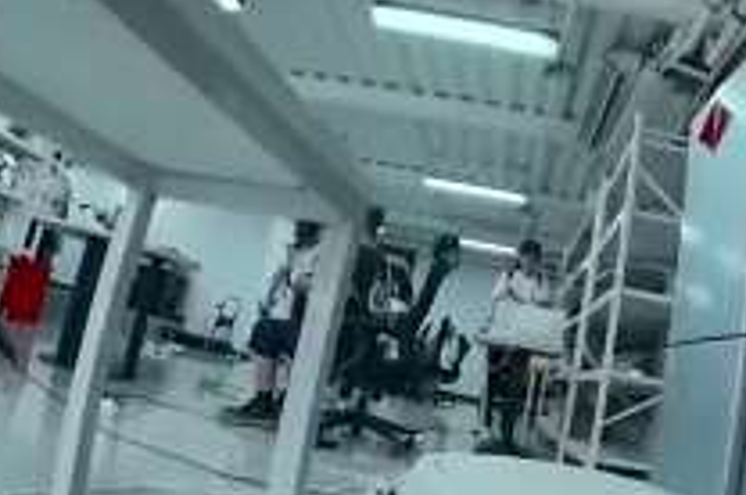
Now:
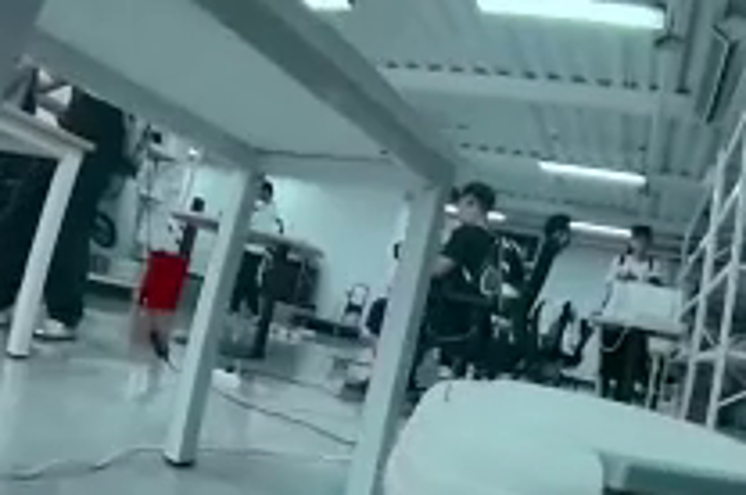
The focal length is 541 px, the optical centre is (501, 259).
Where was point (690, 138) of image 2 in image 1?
[571, 161]
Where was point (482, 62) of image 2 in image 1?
[370, 75]
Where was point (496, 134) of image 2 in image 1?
[379, 147]
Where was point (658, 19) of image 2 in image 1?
[550, 48]
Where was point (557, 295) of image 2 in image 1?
[439, 312]
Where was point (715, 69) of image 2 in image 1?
[601, 99]
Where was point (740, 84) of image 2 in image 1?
[624, 114]
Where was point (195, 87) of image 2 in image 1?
[96, 102]
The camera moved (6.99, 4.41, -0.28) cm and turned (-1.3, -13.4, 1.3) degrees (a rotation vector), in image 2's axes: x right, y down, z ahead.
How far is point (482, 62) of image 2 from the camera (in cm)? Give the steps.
Same point in image 1: (370, 75)
Lens distortion: too large to triangulate
Estimated depth ≈ 467.8 cm
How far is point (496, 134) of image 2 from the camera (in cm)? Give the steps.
Same point in image 1: (379, 147)
Lens distortion: small
Without the rotation = (379, 147) rotated by (1.3, 13.4, -1.3) degrees = (505, 138)
Shift in x = 505 - 496 = 9 px, too small to triangulate
Estimated depth ≈ 493.4 cm
